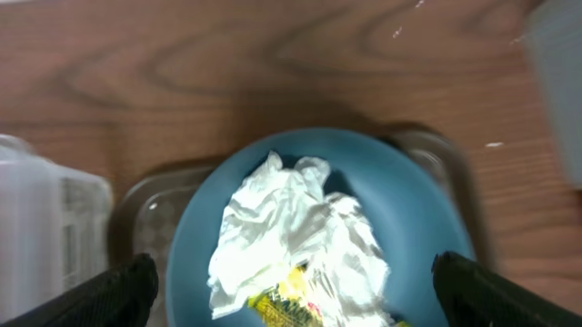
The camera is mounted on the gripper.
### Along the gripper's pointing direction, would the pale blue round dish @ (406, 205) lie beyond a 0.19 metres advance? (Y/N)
N.

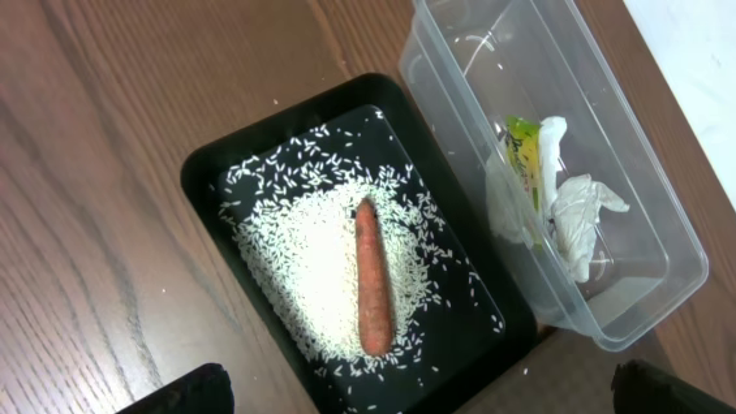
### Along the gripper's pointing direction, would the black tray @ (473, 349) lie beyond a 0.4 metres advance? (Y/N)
N.

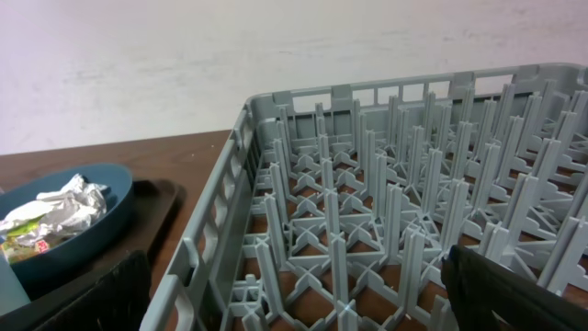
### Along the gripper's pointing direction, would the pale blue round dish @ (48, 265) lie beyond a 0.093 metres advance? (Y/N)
Y.

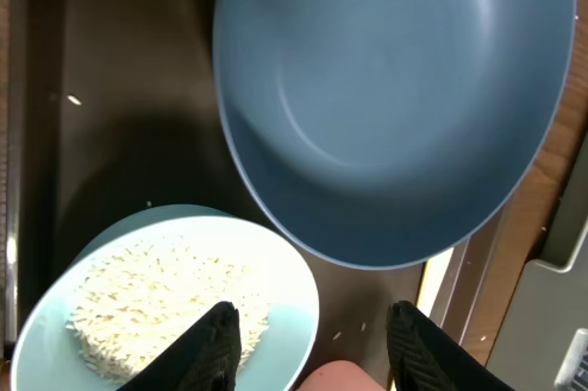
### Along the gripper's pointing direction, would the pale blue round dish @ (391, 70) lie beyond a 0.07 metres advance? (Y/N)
Y.

